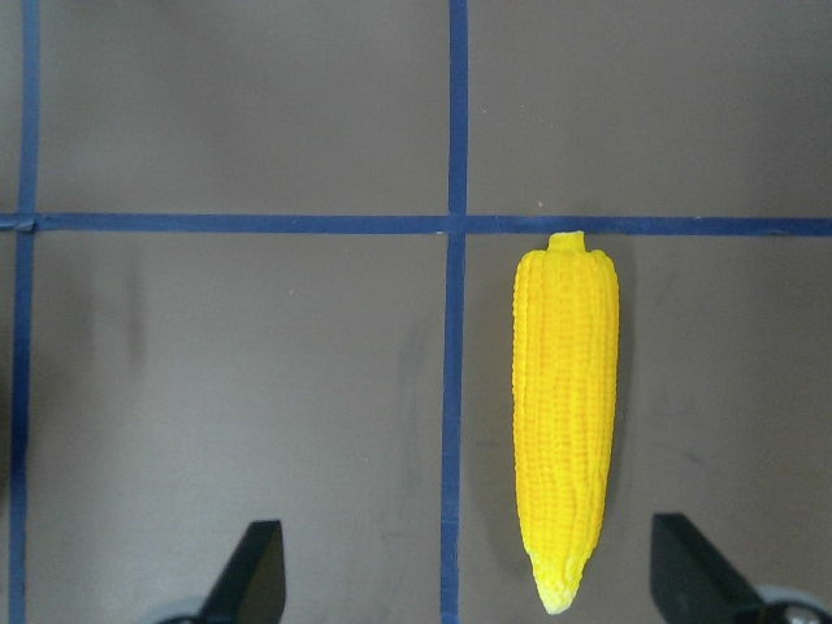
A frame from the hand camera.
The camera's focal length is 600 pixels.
Operator: Relative to the gripper, where exactly is the corn at (564,285): left/right, above/below, ahead/behind (mm)? Format: JSON Count left and down and forward as positive.
Robot: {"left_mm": -55, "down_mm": -58, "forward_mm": 130}
